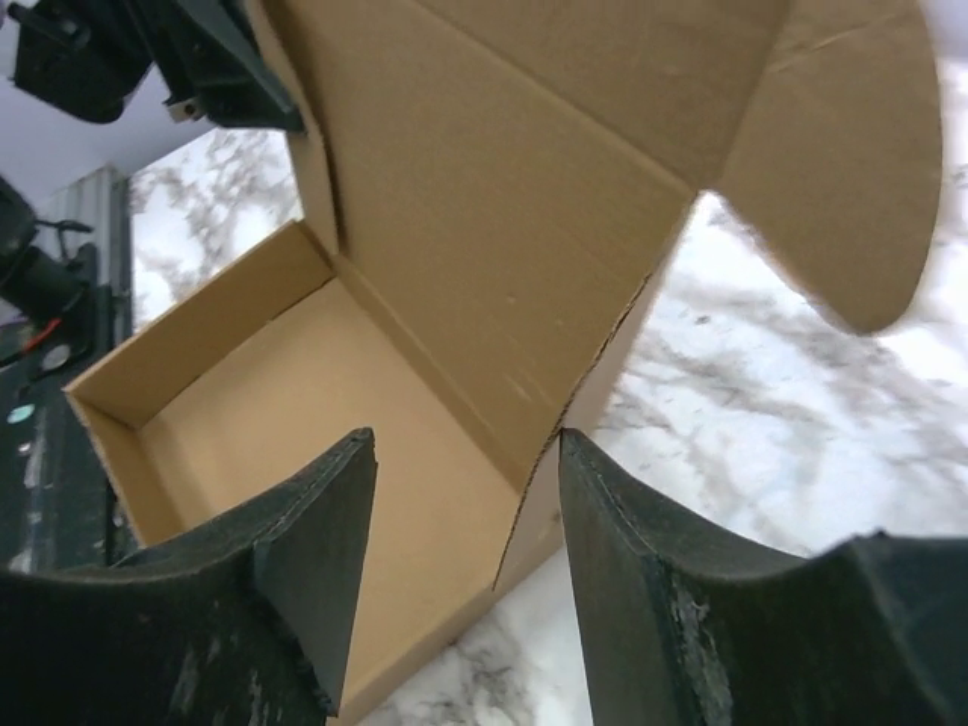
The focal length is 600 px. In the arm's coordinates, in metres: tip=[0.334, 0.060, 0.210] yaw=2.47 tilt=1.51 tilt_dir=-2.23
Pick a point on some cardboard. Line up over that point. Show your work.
Cardboard: at (505, 158)
Spot straight below the gripper: (587, 629)
Gap right in the picture ≈ 0.015 m (measured in the arm's xy plane; from this camera angle, the point appears left of the landing spot)
Gap up in the picture ≈ 0.104 m
Picture right, in the arm's axes = (cos(yaw), sin(yaw)) = (cos(2.47), sin(2.47)) = (-0.783, 0.622)
Picture up, in the arm's axes = (-sin(yaw), cos(yaw)) = (-0.622, -0.783)
Move = gap right × picture right + gap up × picture up = 0.015 × (-0.783, 0.622) + 0.104 × (-0.622, -0.783) = (-0.076, -0.072) m
New position = tip + move = (0.334, 0.060) + (-0.076, -0.072) = (0.258, -0.012) m
Length of the move = √((-0.076)² + (-0.072)²) = 0.105 m
Lined up to begin with (within 0.02 m)? 0.105 ≥ 0.02, so no
